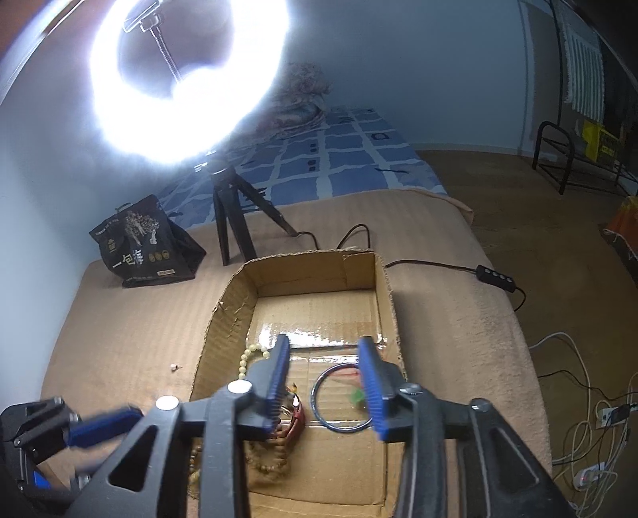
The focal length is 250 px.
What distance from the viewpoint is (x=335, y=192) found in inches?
19.73

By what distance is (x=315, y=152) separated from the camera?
2.345 ft

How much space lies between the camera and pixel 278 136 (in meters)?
0.90

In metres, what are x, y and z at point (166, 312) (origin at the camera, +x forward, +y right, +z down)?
(0.347, -0.257, 0.059)

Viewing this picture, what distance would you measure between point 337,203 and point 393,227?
0.420 feet

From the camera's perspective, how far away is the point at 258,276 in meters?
0.30

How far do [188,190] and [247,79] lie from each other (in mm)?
733

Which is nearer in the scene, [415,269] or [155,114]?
[155,114]

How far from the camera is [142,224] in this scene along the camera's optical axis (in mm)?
332

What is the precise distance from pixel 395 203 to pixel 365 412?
0.35 meters

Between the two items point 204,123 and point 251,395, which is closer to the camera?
point 251,395

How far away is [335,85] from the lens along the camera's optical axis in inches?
43.33

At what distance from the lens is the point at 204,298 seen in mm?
352

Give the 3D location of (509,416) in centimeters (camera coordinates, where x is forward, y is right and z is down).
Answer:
(16.3, 19.0, 14.1)

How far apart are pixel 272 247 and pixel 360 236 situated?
0.14 metres

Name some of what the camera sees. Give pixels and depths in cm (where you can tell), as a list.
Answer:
- cream bead bracelet (243, 361)
- dark bangle (314, 395)
- inline switch (492, 274): 27.8 cm
- long brown wooden bead strand (270, 458)
- tiny pearl earring (174, 365): 27.4 cm
- open cardboard box (314, 275): 29.3 cm

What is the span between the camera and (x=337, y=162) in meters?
0.62

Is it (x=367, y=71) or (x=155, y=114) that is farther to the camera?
(x=367, y=71)
